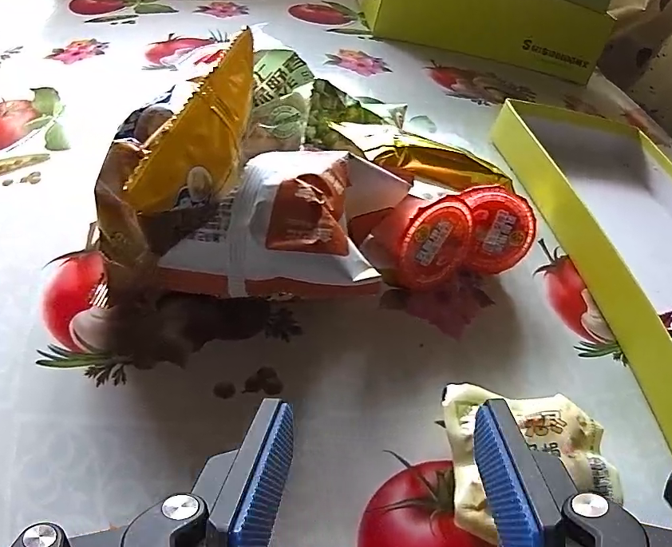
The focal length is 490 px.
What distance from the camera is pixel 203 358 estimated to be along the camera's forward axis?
18.8 cm

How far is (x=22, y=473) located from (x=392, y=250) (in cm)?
17.7

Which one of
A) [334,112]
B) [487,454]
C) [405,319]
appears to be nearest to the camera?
[487,454]

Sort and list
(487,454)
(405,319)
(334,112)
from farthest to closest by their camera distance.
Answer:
(334,112) > (405,319) > (487,454)

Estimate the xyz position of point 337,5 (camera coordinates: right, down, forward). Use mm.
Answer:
(-3, -313, 516)

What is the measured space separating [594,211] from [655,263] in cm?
5.8

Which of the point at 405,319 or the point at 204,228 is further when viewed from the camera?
the point at 405,319

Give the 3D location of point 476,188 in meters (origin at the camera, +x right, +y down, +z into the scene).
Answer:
(0.067, -0.041, 0.227)

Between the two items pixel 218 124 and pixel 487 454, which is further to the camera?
pixel 218 124

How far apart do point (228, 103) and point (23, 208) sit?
135 mm

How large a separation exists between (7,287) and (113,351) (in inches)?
2.65

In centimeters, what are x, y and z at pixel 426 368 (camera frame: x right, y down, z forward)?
(3.8, 4.0, 20.3)

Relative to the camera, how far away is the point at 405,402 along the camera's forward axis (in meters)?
0.190

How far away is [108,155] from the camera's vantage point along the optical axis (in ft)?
0.574

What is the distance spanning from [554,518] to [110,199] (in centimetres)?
18.4

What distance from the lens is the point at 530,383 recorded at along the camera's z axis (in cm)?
20.6

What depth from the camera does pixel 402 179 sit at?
22.3 centimetres

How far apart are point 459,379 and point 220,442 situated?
0.102 metres

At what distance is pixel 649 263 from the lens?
0.932ft

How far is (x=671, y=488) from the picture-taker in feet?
0.367

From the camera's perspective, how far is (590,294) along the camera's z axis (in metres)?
0.253

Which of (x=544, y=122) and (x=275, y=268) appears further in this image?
(x=544, y=122)

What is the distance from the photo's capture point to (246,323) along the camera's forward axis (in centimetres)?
20.2
